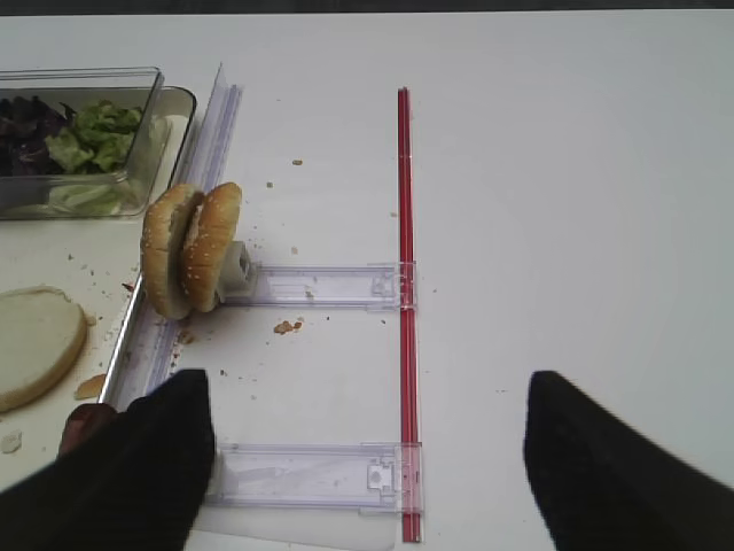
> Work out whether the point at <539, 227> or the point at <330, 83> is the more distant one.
The point at <330, 83> is the farther one.
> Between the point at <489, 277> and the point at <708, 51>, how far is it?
Estimated: 37.9 centimetres.
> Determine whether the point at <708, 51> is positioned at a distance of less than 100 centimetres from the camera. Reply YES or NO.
YES
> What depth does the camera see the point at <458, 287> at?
The camera is 39.5 centimetres from the point at <458, 287>.
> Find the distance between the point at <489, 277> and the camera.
Roughly 40.0 centimetres from the viewpoint.
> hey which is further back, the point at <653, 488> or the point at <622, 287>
The point at <622, 287> is further away.
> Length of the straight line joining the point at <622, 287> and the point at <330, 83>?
Straight line: 32.3 centimetres.
